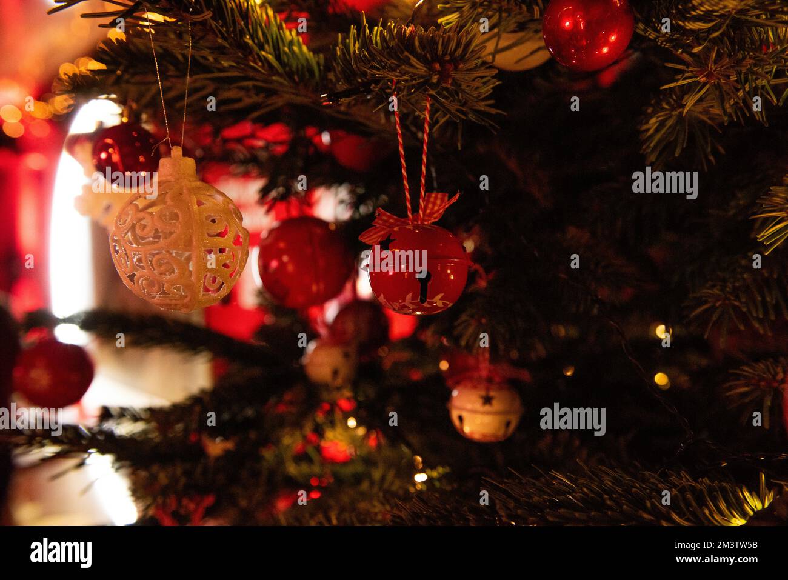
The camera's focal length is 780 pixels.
the gold hanging string at column 159, row 81 end-to-end length = 8.7 centimeters
the red jingle bell ornament at column 415, row 249 end-to-end length = 13.0 centimeters
the red gingham ribbon bow at column 423, row 217 end-to-end length = 6.7 centimeters
the ornament hanging loop at column 402, row 160 end-to-end length = 8.9 centimeters
the ornament hanging loop at column 402, row 160 - width = 1.6 centimeters
